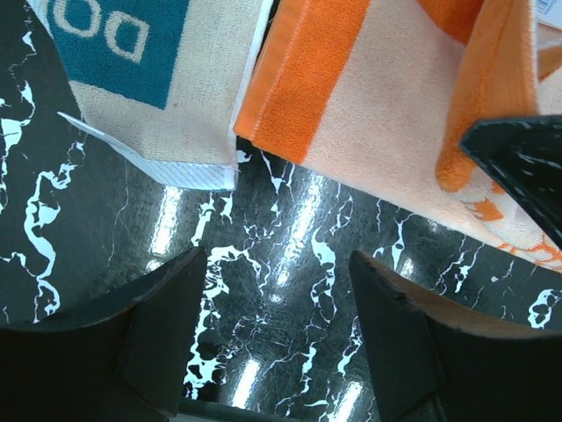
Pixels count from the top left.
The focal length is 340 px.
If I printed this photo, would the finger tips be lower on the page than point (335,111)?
Yes.
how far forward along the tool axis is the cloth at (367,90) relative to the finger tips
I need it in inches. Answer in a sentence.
The axial distance from the jaws to the cloth at (367,90) is 5.2in.
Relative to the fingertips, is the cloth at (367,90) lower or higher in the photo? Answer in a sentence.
In the photo, the cloth at (367,90) appears higher than the fingertips.
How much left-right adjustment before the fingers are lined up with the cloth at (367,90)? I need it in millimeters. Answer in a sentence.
With respect to the gripper tips, the lateral displacement of the cloth at (367,90) is 59mm right.
